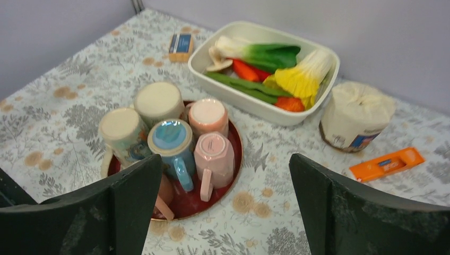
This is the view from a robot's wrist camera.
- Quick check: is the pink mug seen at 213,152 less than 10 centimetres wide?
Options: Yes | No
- Yes
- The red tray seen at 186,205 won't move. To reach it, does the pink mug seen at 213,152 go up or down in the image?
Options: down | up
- down
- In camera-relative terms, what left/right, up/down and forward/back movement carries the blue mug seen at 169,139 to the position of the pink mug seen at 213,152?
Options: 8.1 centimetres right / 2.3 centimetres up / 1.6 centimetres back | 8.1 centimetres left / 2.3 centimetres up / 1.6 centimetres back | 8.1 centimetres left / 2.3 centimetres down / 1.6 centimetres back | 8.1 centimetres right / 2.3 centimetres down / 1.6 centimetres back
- 8.1 centimetres right / 2.3 centimetres down / 1.6 centimetres back
